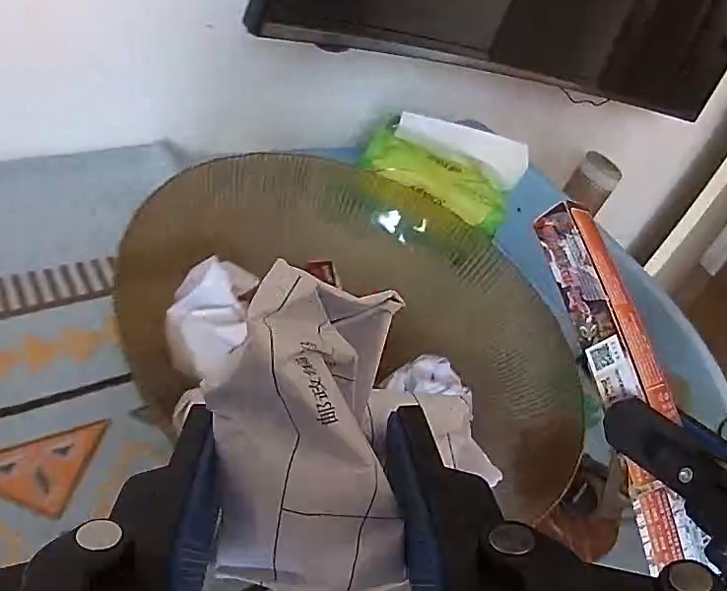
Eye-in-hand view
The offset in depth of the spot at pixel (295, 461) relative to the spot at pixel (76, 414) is -167 mm.
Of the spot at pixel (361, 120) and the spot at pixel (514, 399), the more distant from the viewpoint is the spot at pixel (361, 120).
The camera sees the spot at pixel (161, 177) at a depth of 416 mm.
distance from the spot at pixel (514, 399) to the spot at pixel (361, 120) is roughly 322 mm
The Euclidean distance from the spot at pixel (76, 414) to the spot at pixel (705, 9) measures 822 mm.
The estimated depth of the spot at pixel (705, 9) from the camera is 640 mm.
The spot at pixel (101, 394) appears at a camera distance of 286 mm.
